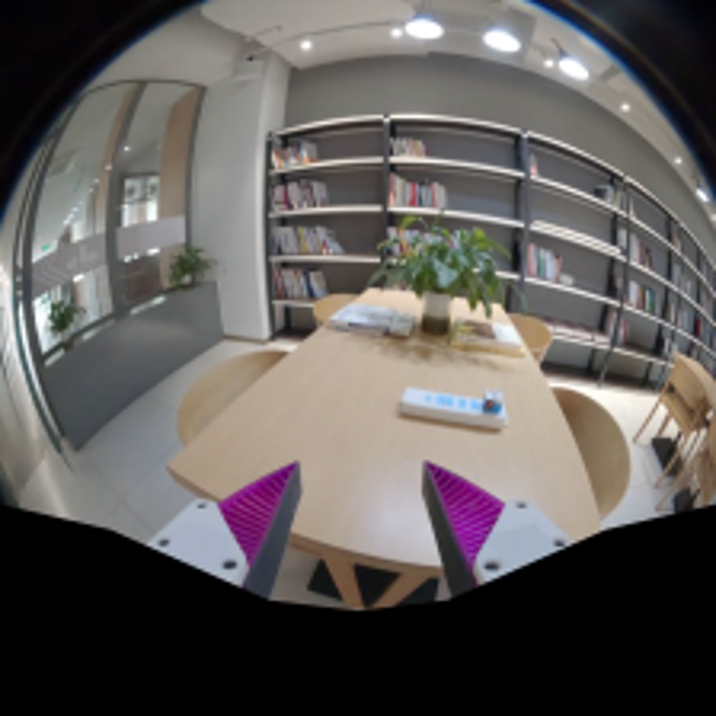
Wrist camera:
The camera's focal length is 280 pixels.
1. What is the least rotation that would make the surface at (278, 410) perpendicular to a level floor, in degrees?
90°
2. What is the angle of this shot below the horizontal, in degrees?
27°
